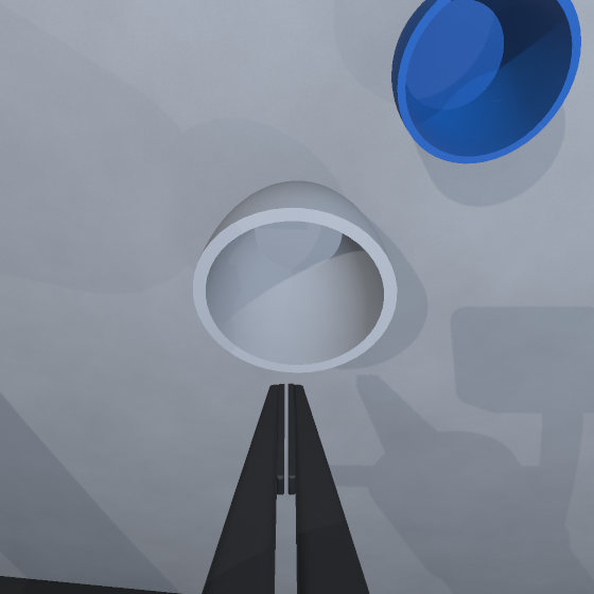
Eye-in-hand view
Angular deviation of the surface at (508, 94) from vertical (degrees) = 12
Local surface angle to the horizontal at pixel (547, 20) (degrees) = 86
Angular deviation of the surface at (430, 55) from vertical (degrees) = 90
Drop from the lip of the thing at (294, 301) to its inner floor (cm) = 5.1
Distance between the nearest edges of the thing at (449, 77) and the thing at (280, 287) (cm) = 2.8
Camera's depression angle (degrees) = 54
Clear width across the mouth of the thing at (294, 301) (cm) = 6.3
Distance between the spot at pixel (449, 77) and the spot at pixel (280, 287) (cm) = 10.6
